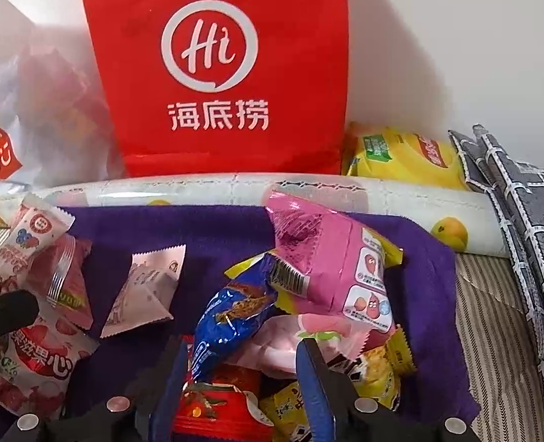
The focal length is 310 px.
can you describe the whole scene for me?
several small wrapped snacks in pink, blue, red and yellow are scattered on a purple cloth, with dark gripper fingers at the bottom edge. behind them is a red bag with a white round logo and chinese writing, next to a yellow packet and a clear plastic bag. there's striped fabric on the right and a pale wall at the back.
Depth of point <298, 55> from the viewer (centimetres)? Answer in JSON.
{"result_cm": 22.0}
Going by depth from the camera, is point <72, 219> the nearer one relative to point <328, 149>? Answer in JSON.
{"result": true}
How much distance separates the camera from the purple cloth @ <216, 237> (centimetres)? Answer in JSON.
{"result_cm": 24.1}
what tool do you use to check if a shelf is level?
a spirit level
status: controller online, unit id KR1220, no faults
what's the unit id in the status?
KR1220
Can you estimate how far the red packet @ <221, 403> is from point <328, 149> (centimetres)? Answer in JSON.
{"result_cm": 21.9}
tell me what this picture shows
a gripper reaches over a bunch of colorful snack packets on a purple cloth, with a big red bag standing behind them.
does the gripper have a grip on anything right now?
doesn't look like it, the fingers are open
